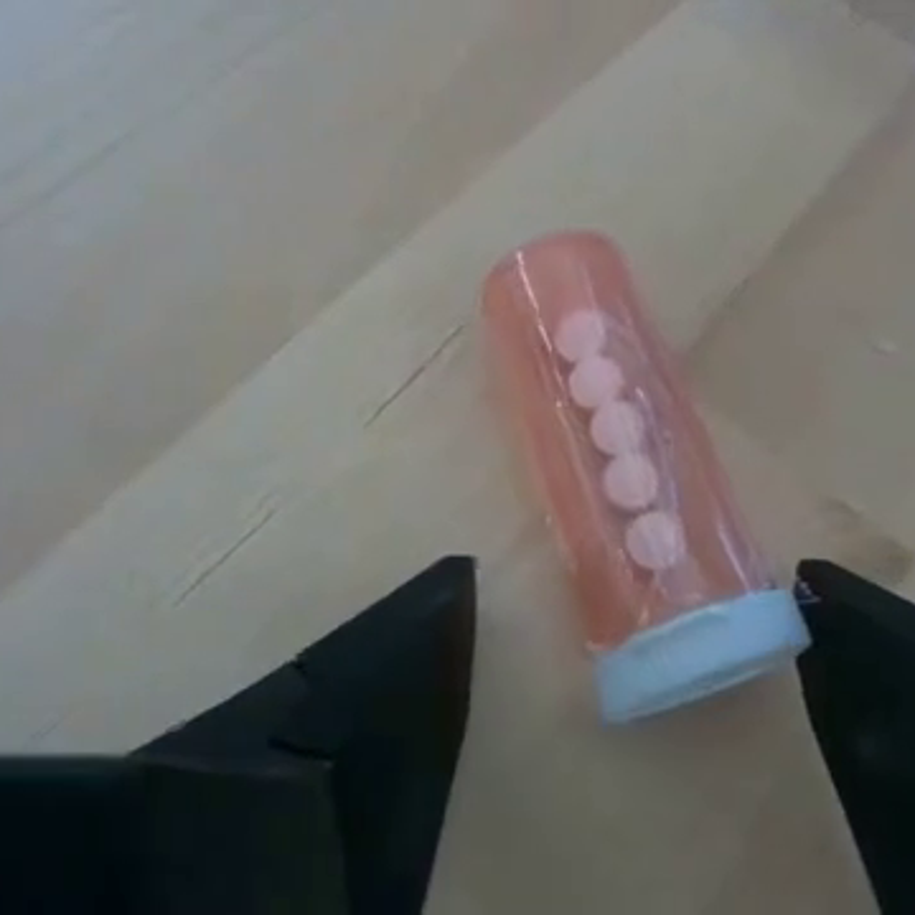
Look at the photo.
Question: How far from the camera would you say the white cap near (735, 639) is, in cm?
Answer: Somewhere near 9.1 centimeters.

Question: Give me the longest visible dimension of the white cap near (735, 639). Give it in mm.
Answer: 26 millimeters, roughly.

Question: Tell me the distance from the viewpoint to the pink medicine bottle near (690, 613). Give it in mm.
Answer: Approximately 96 millimeters.

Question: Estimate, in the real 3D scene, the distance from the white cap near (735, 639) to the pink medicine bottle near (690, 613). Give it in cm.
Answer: Looks like 0.7 centimeters.

